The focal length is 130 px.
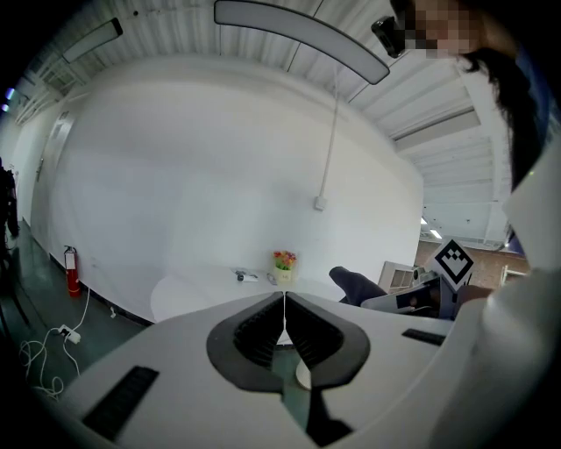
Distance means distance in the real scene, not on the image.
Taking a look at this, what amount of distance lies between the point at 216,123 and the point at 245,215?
0.707 m

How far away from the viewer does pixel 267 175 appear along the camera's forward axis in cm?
86.5

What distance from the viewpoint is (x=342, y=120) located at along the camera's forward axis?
40.02 inches

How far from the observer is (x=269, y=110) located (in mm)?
834

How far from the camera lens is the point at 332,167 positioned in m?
1.000

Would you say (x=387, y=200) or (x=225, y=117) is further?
(x=387, y=200)

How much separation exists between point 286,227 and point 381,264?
1.189m

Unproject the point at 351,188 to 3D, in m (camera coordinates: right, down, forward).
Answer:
(0.609, -0.336, 1.061)

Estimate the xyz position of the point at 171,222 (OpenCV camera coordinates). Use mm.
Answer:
(-718, -26, 711)

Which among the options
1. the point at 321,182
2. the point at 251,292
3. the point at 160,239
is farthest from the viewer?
the point at 321,182

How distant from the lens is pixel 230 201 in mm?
809

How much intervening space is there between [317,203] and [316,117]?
0.782 metres

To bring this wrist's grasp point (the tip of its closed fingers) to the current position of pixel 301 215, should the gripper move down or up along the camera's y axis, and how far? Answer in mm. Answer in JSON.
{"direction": "up", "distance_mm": 133}

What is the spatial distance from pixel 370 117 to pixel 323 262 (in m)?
1.715

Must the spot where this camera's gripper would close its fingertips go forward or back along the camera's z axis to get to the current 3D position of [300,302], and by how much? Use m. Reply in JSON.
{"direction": "back", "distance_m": 0.022}

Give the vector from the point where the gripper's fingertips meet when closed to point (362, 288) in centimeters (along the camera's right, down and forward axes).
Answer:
(13.2, 5.5, 8.9)

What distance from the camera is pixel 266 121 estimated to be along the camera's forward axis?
0.836 metres

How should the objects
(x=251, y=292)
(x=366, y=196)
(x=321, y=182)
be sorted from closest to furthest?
(x=251, y=292) < (x=321, y=182) < (x=366, y=196)

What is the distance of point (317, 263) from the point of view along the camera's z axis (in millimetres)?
1001

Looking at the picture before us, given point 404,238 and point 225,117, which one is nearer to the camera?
point 225,117

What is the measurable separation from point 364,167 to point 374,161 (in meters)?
0.215

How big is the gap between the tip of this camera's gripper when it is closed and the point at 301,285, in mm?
797

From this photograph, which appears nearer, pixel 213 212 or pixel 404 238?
pixel 213 212

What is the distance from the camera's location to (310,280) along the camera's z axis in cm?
96.2

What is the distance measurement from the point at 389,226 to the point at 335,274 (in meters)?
1.470

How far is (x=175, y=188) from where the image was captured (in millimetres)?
707

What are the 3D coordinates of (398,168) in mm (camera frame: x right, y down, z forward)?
(1465, -728, 1279)
